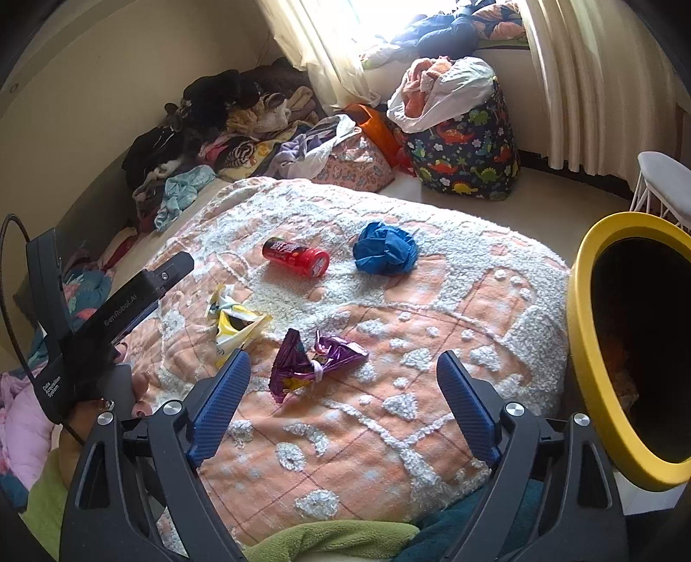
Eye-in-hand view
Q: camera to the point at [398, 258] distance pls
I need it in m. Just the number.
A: 0.243
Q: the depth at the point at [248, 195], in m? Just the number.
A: 0.593
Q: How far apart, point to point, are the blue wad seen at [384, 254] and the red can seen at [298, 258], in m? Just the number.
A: 0.093
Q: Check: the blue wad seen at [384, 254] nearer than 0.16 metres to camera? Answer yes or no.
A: No.
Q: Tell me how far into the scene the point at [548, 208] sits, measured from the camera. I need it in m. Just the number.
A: 0.812
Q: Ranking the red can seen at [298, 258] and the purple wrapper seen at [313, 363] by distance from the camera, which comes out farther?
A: red can
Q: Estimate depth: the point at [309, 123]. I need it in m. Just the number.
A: 1.475
